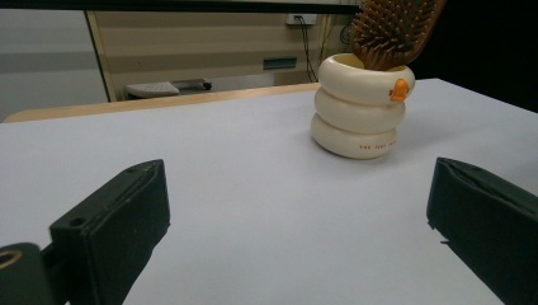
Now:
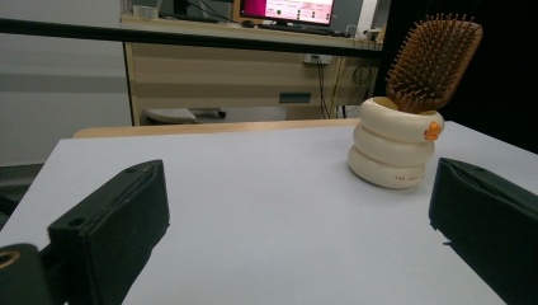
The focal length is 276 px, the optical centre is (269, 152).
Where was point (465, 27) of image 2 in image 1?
out of view
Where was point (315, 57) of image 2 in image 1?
[298, 18]
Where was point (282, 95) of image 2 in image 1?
[266, 62]
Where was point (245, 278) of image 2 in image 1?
[162, 283]
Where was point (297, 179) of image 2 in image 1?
[251, 155]
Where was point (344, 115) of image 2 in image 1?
hidden
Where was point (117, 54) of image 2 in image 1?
[80, 25]
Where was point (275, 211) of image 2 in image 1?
[217, 195]
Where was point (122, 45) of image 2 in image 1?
[84, 15]
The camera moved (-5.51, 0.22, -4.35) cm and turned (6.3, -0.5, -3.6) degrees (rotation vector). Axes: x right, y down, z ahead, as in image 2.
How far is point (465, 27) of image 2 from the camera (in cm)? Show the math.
Match in image 1: out of view, so can't triangulate
Depth ≈ 33.8 cm
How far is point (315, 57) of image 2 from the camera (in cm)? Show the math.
Match in image 1: (298, 18)
Lens distortion: small
Corrected for the turn = (298, 18) rotated by (-6.3, 0.5, 3.6) degrees = (306, 56)
Parallax in x = 306 − 315 = -9 px, too small to triangulate
Depth ≈ 157.1 cm
